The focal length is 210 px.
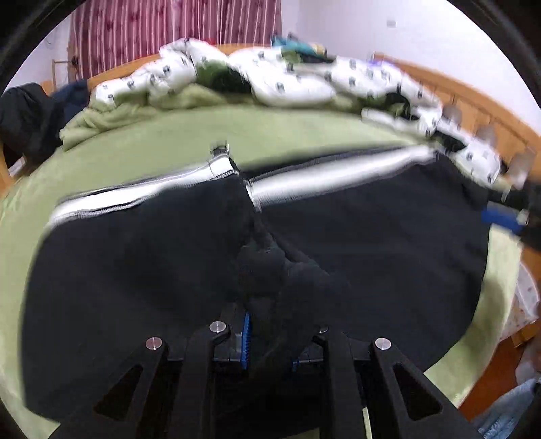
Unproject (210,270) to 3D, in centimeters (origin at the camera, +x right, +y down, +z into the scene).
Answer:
(-4.0, 2.5, 14.1)

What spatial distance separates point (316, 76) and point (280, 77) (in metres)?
0.124

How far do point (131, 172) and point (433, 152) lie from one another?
56.3 cm

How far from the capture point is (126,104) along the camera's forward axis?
465 mm

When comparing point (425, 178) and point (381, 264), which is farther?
point (425, 178)

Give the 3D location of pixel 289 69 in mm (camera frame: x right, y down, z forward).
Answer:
(76, -561, 537)

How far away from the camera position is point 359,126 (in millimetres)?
518

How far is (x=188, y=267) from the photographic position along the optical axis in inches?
5.61

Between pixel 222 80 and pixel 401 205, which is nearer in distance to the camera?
pixel 401 205

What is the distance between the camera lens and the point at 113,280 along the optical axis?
5.25 inches

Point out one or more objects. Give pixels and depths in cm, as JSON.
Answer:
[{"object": "black pants", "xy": [371, 236], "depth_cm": 19.1}]

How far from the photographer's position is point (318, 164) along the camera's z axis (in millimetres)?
259

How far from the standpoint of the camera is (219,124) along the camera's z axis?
0.435 m

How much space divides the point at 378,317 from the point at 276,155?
279mm

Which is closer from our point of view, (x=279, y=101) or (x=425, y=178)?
(x=425, y=178)

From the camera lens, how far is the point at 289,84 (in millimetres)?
525

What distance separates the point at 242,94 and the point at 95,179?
50.8 cm

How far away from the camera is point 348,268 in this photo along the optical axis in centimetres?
16.8
